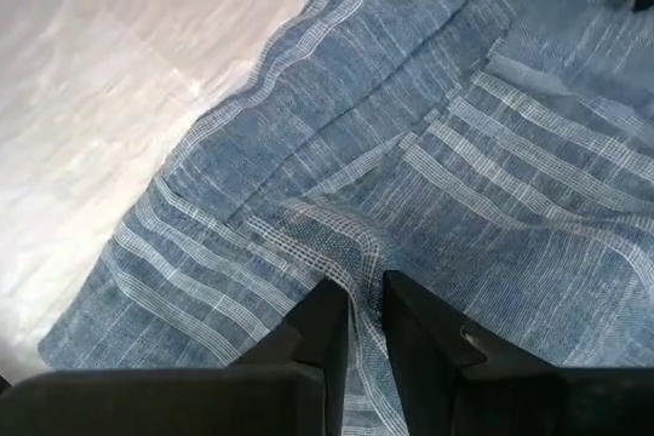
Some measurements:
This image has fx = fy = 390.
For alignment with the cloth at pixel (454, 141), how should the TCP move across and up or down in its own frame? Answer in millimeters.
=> It's 42 mm to the right and 32 mm up in the gripper's frame.
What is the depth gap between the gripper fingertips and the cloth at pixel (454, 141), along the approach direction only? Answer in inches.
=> I'd say 2.6 in.
